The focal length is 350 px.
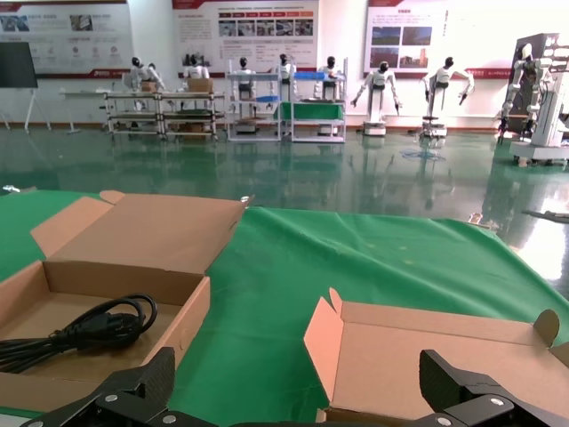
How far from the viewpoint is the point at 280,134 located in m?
5.128

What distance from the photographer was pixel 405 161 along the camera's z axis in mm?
4195

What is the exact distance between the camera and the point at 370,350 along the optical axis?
36.9cm

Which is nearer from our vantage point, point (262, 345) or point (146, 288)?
point (262, 345)

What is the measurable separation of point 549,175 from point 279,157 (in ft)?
10.121

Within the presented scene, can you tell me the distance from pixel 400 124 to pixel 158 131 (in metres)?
3.697

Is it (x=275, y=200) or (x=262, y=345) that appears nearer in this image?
(x=262, y=345)

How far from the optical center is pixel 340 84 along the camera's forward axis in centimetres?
504.5

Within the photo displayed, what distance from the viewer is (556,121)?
400.7 centimetres

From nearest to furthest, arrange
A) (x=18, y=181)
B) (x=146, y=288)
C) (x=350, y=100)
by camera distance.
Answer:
1. (x=146, y=288)
2. (x=18, y=181)
3. (x=350, y=100)

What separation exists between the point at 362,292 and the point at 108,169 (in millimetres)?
3805

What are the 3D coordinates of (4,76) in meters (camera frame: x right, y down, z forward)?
(-4.110, -2.031, 5.016)

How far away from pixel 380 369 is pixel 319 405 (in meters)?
0.068

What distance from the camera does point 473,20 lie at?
4840 mm

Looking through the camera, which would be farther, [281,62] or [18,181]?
[281,62]

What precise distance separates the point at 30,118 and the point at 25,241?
6279 millimetres

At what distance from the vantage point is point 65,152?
429.7 cm

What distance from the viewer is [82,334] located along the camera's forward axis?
0.375 m

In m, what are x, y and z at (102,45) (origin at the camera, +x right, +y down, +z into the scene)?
(-2.756, -2.547, 5.169)

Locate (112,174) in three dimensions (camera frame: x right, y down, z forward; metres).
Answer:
(-1.770, -0.415, 3.526)

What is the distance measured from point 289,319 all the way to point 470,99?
5851 mm

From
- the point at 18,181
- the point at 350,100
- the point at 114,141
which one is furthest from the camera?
the point at 350,100

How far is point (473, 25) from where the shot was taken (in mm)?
4859
